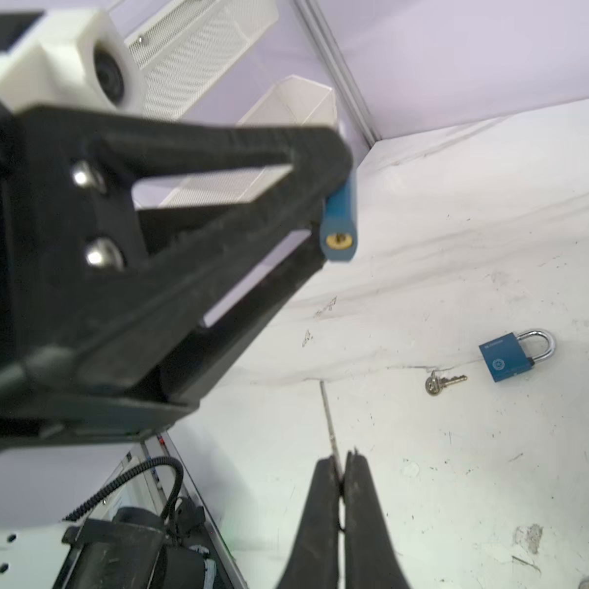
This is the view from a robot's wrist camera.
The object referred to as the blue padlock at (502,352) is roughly 6.3 cm long.
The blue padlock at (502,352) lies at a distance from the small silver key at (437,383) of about 7.2 cm.
